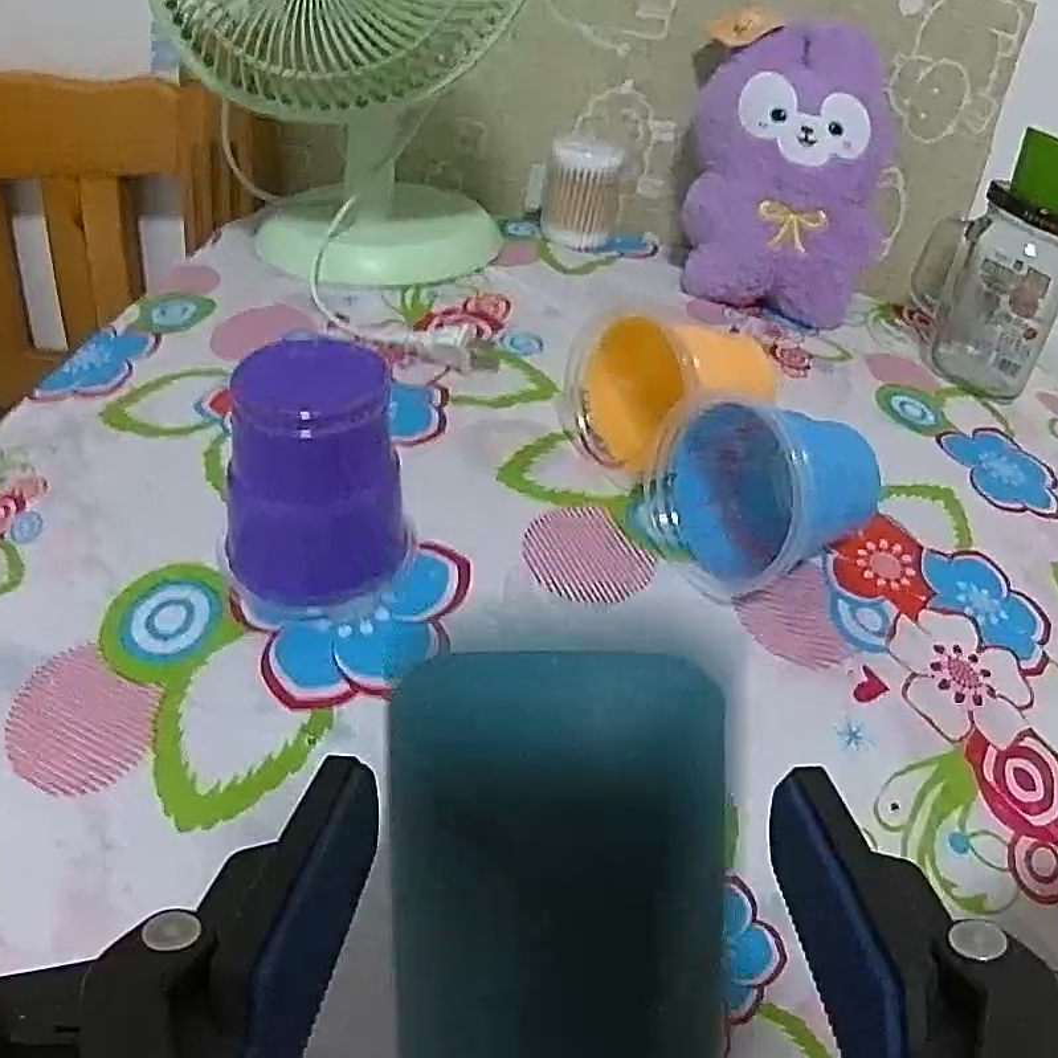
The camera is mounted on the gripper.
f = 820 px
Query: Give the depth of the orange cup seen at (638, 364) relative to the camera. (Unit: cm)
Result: Close to 37.0 cm.
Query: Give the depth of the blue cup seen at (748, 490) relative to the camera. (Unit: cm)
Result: Close to 34.7 cm.
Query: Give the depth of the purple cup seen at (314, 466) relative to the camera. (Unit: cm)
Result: Close to 24.9 cm.
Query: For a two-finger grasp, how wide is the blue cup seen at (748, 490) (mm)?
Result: Around 91 mm, I'd say.
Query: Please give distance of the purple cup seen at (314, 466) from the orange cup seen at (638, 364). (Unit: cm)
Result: About 17.7 cm apart.
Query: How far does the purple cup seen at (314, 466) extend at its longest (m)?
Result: My estimate is 0.095 m.
